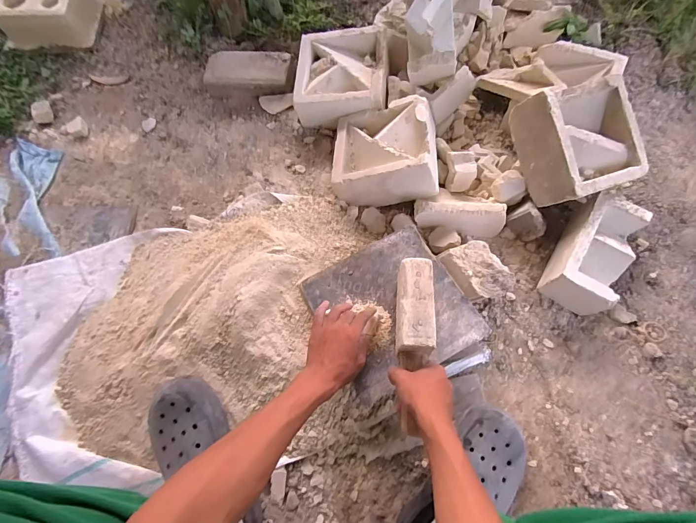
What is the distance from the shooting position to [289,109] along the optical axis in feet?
2.877

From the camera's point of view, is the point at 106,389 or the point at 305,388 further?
the point at 106,389

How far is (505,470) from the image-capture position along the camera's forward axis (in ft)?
1.767

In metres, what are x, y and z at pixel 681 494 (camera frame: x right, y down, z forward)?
(0.523, 0.365, 0.569)

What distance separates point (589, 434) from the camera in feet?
1.995

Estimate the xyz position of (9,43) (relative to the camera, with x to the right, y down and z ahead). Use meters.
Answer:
(-0.954, -0.613, 1.023)

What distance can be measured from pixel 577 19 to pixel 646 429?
92.0 cm

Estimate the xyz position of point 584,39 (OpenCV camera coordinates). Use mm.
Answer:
(581, -544, 890)

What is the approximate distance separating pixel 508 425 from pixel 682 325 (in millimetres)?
398

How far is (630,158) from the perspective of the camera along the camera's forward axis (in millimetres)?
675

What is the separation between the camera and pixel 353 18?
1.004m

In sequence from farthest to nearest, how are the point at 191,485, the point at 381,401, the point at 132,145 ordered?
the point at 132,145 > the point at 381,401 > the point at 191,485

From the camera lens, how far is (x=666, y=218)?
2.368ft

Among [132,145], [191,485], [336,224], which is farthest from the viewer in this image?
[132,145]

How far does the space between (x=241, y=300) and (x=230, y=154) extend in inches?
15.77

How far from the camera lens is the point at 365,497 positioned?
58.8 centimetres

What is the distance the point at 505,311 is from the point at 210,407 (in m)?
0.553

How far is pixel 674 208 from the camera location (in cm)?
72.7

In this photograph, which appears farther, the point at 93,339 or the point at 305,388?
the point at 93,339

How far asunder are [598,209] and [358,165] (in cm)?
46.2

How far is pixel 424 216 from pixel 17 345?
80.7cm

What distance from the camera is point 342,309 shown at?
1.886 feet
